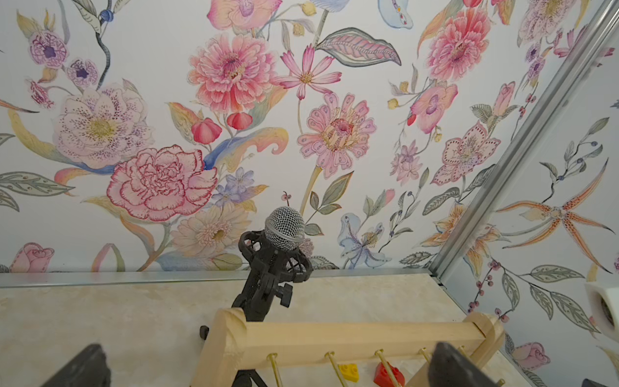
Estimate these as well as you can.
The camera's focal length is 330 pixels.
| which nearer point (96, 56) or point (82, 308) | Point (96, 56) |
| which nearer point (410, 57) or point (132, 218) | Point (132, 218) |
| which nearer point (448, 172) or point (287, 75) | Point (287, 75) |
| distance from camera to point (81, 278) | 47.2 cm |
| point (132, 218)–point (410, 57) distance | 51.7 cm |
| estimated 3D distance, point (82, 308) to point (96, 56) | 31.9 cm |
